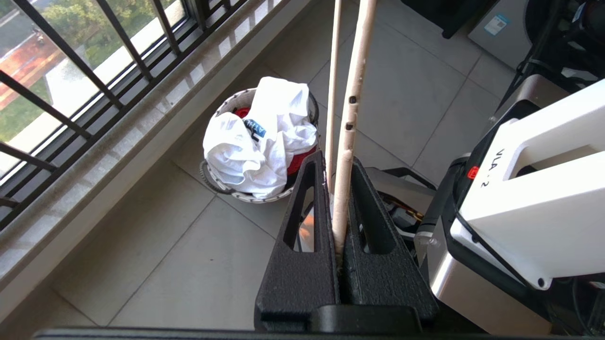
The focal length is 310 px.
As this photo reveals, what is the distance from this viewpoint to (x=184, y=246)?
1.15 m

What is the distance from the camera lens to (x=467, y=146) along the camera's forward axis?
1409mm

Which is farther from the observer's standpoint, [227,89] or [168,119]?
[227,89]

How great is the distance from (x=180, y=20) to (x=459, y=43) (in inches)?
52.29

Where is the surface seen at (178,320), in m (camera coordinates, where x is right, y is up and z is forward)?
(-0.439, -0.519, 1.077)

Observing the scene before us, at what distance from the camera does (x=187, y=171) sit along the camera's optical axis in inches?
48.02

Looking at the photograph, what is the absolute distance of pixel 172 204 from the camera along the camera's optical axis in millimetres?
1179

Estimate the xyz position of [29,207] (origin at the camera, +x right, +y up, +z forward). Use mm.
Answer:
(-758, -96, 846)

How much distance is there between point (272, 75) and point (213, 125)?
59.3 centimetres

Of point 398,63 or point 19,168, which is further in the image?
point 398,63

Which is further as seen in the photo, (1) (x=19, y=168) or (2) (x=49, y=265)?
(2) (x=49, y=265)

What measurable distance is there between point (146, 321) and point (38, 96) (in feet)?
2.52

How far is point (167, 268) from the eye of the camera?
3.664 ft

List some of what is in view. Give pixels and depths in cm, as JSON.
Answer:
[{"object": "laundry basket", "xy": [210, 174], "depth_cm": 91.6}]

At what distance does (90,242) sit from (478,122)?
169.9 centimetres

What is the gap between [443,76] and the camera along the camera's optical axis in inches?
58.95

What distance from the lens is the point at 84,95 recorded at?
844 millimetres

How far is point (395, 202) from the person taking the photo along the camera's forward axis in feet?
3.47
